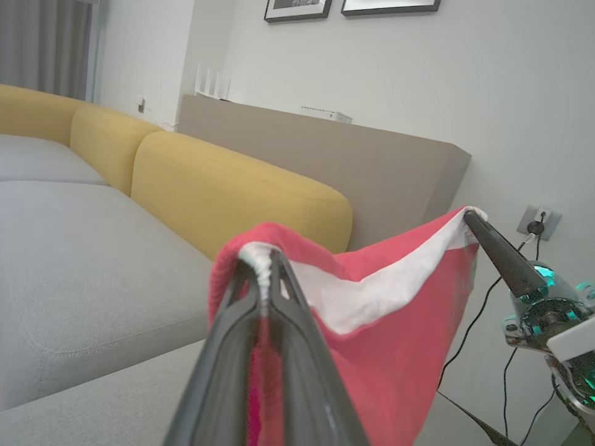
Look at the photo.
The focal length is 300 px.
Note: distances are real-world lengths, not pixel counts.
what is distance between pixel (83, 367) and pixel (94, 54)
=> 127.4 in
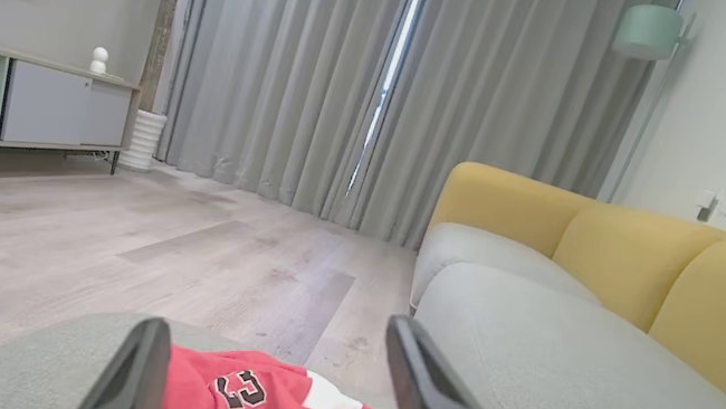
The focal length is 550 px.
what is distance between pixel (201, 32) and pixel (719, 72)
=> 116.9 in
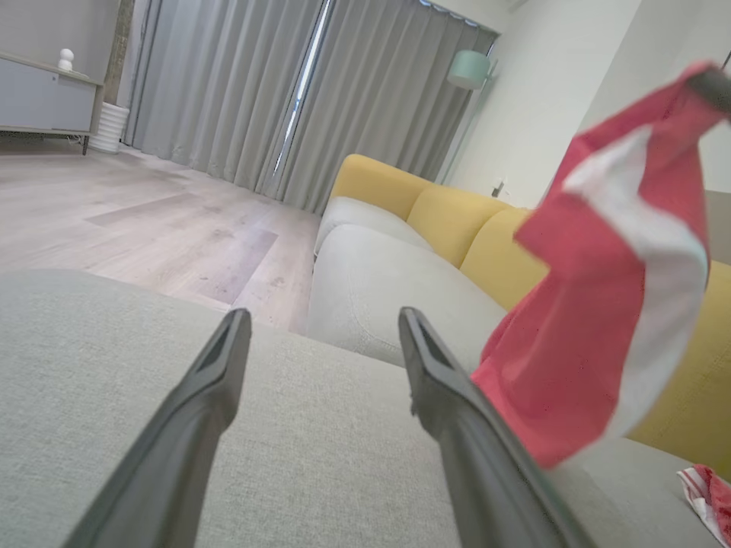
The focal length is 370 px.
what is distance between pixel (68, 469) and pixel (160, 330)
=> 6.8 in
